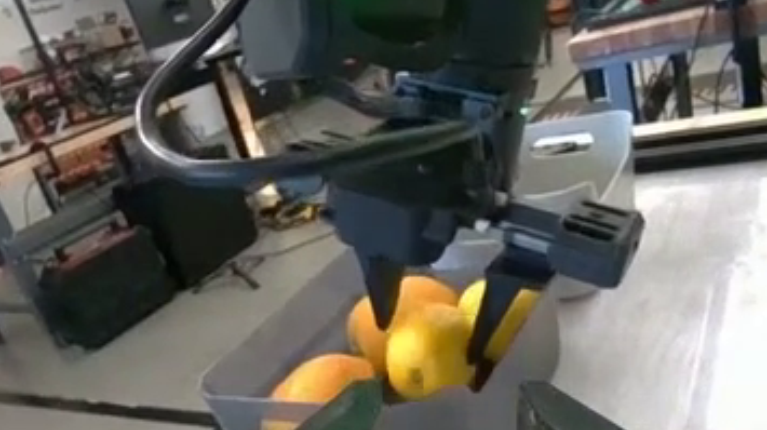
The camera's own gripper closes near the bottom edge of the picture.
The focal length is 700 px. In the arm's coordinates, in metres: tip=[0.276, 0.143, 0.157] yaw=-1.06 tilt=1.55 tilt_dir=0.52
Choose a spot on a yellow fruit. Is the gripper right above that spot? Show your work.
Yellow fruit: at (433, 357)
Spot straight below the gripper: below the picture
Error right in the picture ≈ -0.021 m
Error up in the picture ≈ 0.237 m
Picture right, in the arm's axes = (cos(yaw), sin(yaw)) = (cos(-1.06), sin(-1.06)) = (0.489, -0.872)
Picture up, in the arm's axes = (-sin(yaw), cos(yaw)) = (0.872, 0.489)
Move = error right * picture right + error up * picture up = -0.021 * (0.489, -0.872) + 0.237 * (0.872, 0.489) = (0.196, 0.134) m
Target = tip + move = (0.276, 0.143) + (0.196, 0.134) = (0.472, 0.277) m
Length of the move = sqrt(0.196^2 + 0.134^2) = 0.237 m
Lined up (within 0.02 m)? 0.237 >= 0.02, so no
